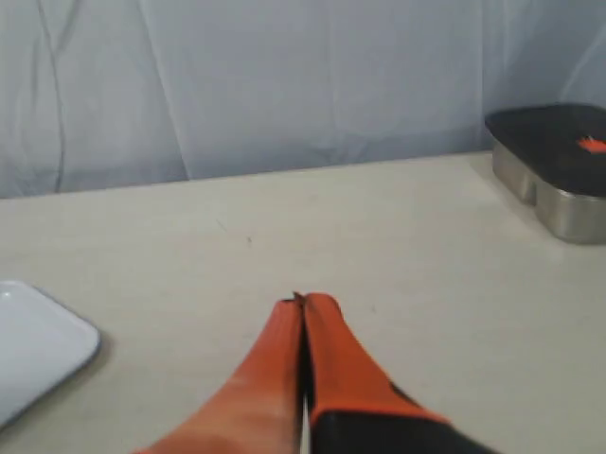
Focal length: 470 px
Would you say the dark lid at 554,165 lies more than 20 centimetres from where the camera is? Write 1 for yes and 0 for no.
1
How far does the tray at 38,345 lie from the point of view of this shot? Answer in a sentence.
From the viewpoint of this photo, the tray at 38,345 is 41.5 centimetres away.
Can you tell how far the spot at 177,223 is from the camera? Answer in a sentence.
By my estimate, the spot at 177,223 is 58.9 centimetres from the camera.
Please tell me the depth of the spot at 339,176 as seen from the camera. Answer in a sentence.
The range from the camera to the spot at 339,176 is 66.4 centimetres.
